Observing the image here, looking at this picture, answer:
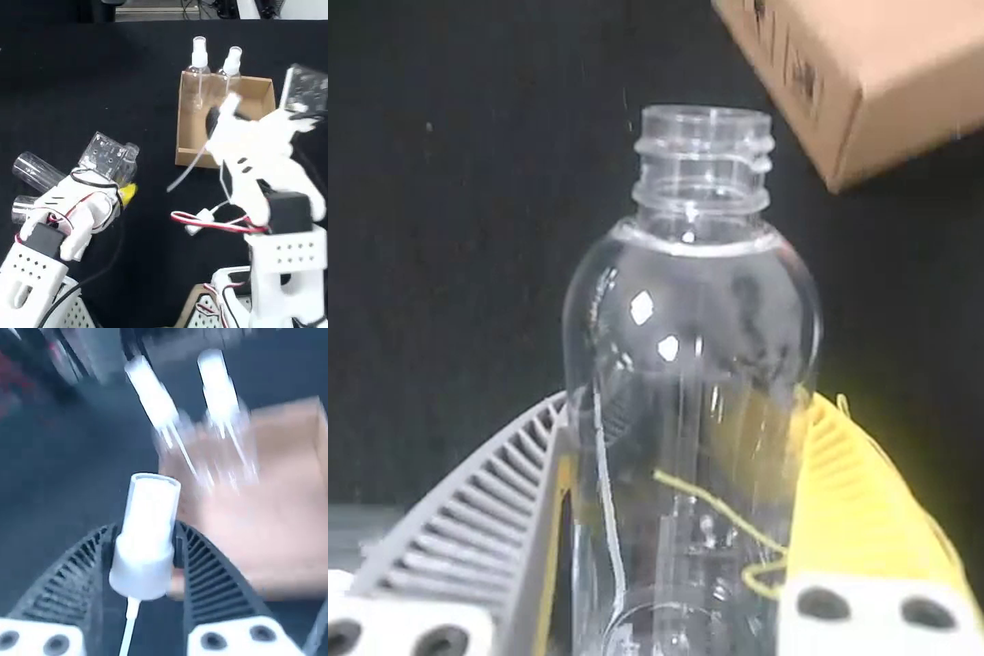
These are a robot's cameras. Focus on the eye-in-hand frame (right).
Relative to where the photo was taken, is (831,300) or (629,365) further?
(831,300)

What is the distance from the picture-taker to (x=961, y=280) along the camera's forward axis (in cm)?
21.7

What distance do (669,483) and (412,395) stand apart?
165 millimetres

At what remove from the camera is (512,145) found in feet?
0.899

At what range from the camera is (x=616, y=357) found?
100mm

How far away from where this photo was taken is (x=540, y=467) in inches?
4.23

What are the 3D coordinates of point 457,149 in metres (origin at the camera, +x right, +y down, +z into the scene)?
(-0.088, -0.079, 0.279)

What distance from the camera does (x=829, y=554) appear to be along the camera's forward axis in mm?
88

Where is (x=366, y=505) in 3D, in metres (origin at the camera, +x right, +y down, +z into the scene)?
(-0.101, 0.062, 0.223)

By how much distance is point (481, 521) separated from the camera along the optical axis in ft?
0.309

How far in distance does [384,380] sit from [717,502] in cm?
18.0

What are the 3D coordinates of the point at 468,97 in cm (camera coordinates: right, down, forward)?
(-8.6, -10.6, 28.8)

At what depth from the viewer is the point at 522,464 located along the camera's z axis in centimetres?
10.7

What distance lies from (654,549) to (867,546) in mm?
36

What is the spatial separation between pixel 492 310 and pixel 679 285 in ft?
0.528

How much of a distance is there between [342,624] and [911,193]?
0.223 m

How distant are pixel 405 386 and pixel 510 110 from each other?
130 millimetres

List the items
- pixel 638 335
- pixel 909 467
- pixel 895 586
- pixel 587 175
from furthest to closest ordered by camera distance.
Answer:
pixel 587 175 → pixel 909 467 → pixel 638 335 → pixel 895 586

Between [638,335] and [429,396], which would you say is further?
[429,396]

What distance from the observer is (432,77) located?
11.61 inches

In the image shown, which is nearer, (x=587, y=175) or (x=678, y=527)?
(x=678, y=527)

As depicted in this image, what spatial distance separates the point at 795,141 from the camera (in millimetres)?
247

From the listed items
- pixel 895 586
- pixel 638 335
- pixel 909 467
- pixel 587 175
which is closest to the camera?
pixel 895 586
